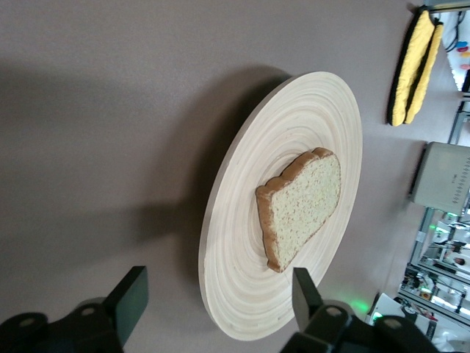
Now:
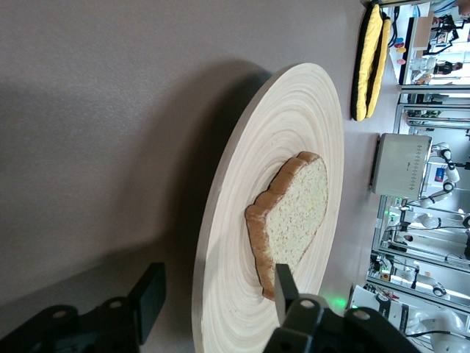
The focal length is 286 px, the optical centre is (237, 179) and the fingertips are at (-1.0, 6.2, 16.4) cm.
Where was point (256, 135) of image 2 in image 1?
[269, 128]
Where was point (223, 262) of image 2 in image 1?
[231, 225]
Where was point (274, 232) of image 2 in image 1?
[279, 211]
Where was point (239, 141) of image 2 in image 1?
[247, 129]
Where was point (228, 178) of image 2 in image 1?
[237, 157]
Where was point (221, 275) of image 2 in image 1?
[228, 236]
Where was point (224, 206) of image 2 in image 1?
[234, 180]
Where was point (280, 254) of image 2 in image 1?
[285, 232]
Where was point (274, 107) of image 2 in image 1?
[288, 105]
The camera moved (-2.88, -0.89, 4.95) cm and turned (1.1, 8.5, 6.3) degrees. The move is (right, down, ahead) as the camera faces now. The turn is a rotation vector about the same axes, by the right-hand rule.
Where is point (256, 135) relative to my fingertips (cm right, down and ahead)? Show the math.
Match in image 1: (269, 128)
Lens distortion: small
With the camera's turn undone = (269, 128) rotated by (-1.1, -8.5, -6.3) degrees = (221, 133)
Shift in x = 221 − 256 = -35 px
Pixels from centre = 221 − 237 = -16 px
Depth = (focal length × move right − pixels from centre × move ahead) / shift = (286 × (-2.88) − (-16) × 4.95) / (-35) = (-823.68 − (-79.2)) / (-35) = -744.48 / (-35) = 21.3 cm
Right of the camera = (x − centre x) × depth / focal length = (256 − 237) × 21.3 / 286 = 1.4 cm
Down from the camera = (y − centre y) × depth / focal length = (135 − 179) × 21.3 / 286 = -3.3 cm
Offset = (right, down, depth) − fingertips = (1.4, -3.3, 21.3) − (-1.0, 6.2, 16.4) = (2.4, -9.5, 4.9) cm
Is that point where the fingertips would close? no
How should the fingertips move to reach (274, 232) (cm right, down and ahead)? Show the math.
Match in image 1: (279, 211)
Lens distortion: small
With the camera's turn undone = (279, 211) rotated by (-1.1, -8.5, -6.3) degrees = (240, 214)
Shift in x = 240 − 274 = -34 px
Pixels from centre = 240 − 237 = 3 px
Depth = (focal length × move right − pixels from centre × move ahead) / shift = (286 × (-2.88) − 3 × 4.95) / (-34) = (-823.68 − 14.85) / (-34) = -838.53 / (-34) = 24.7 cm
Right of the camera = (x − centre x) × depth / focal length = (274 − 237) × 24.7 / 286 = 3.2 cm
Down from the camera = (y − centre y) × depth / focal length = (232 − 179) × 24.7 / 286 = 4.6 cm
Offset = (right, down, depth) − fingertips = (3.2, 4.6, 24.7) − (-1.0, 6.2, 16.4) = (4.2, -1.6, 8.3) cm
Is that point where the fingertips would close? no
